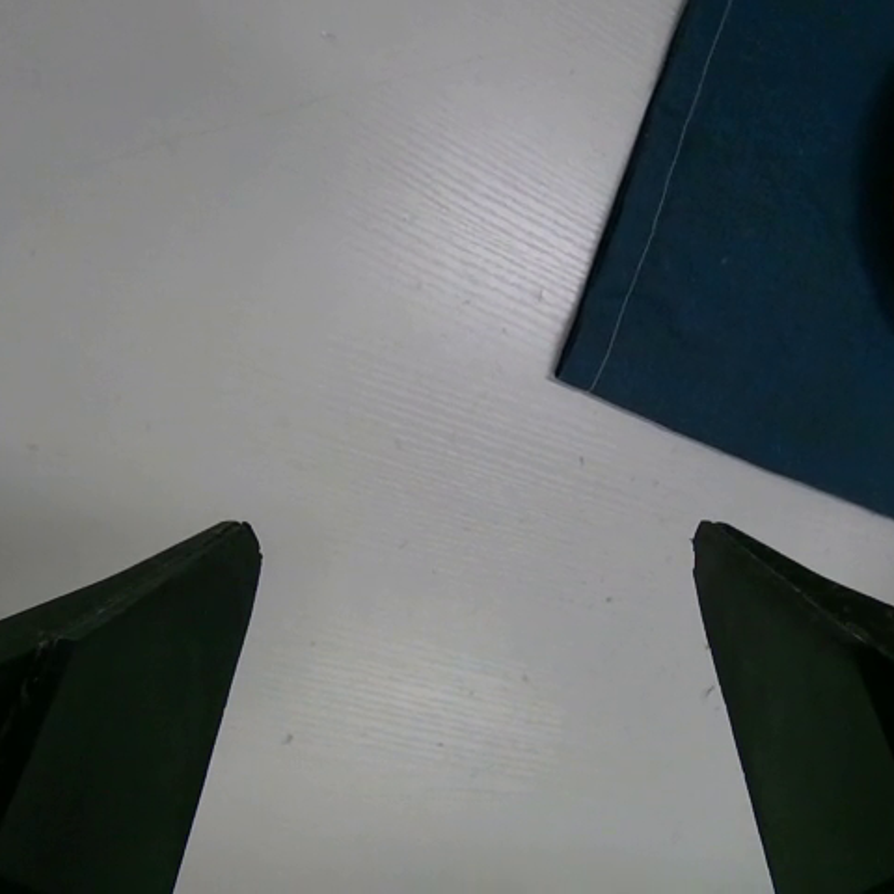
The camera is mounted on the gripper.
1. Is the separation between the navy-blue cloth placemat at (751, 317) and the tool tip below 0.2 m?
no
